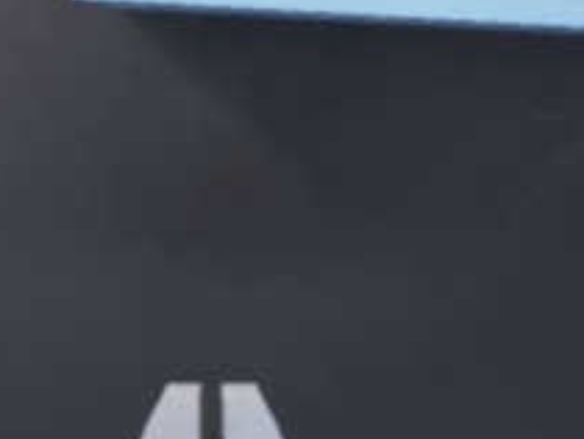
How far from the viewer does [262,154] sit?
0.672 ft

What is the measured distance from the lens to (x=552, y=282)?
0.735 ft

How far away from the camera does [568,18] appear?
131mm

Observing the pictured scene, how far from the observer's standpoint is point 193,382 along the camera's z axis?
0.219 metres

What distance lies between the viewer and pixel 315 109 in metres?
0.204
